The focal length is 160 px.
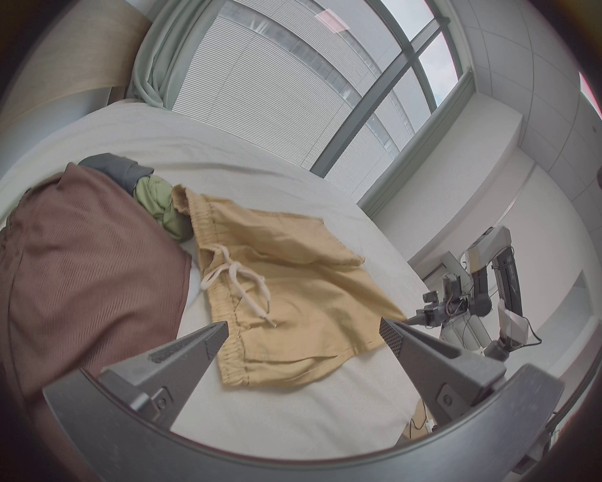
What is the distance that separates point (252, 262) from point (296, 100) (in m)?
1.29

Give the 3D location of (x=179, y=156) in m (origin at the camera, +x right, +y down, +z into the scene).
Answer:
(-0.337, -0.236, 0.353)

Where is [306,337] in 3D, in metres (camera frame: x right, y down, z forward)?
(0.009, 0.141, 0.218)

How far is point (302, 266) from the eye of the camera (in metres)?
0.33

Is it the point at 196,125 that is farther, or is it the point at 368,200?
the point at 368,200

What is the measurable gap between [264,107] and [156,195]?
1132 mm

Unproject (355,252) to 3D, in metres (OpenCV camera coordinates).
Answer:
(0.200, 0.039, 0.574)

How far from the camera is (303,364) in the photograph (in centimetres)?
17.9

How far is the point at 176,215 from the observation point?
20.8 centimetres

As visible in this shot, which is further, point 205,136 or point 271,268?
point 205,136

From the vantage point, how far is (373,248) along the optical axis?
758mm

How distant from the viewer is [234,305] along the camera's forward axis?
7.48 inches

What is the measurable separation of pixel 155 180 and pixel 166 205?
0.06 meters

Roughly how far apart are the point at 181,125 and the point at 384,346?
42.81 inches

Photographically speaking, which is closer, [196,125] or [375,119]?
[196,125]

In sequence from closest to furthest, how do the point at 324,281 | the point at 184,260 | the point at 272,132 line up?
the point at 184,260 < the point at 324,281 < the point at 272,132

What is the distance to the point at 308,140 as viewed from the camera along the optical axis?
1.26m

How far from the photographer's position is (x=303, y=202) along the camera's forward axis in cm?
63.1

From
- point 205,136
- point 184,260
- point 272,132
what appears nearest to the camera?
point 184,260

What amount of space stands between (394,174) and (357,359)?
1987 mm

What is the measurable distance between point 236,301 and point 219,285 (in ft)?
0.10

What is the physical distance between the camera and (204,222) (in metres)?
0.20

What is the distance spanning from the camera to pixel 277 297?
0.25m
